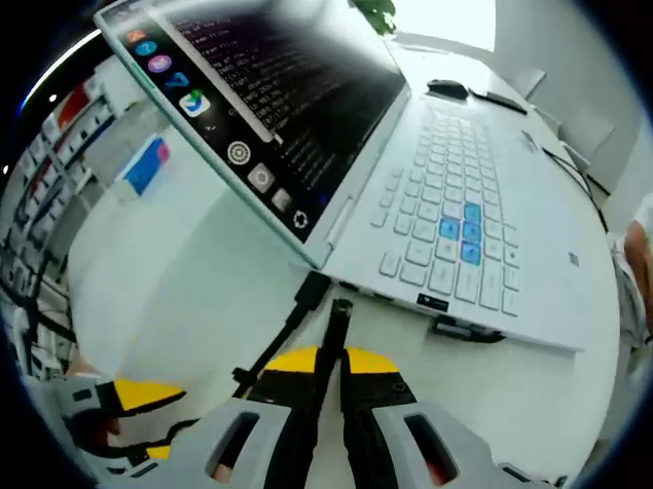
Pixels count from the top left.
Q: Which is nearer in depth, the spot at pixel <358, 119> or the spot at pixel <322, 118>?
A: The spot at pixel <322, 118>.
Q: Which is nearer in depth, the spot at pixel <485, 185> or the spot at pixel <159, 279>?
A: The spot at pixel <485, 185>.
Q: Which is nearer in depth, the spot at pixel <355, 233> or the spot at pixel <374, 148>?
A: The spot at pixel <355, 233>.
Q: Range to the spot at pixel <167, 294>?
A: 0.167 meters.
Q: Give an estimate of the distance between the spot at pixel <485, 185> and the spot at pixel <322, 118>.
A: 0.152 meters.
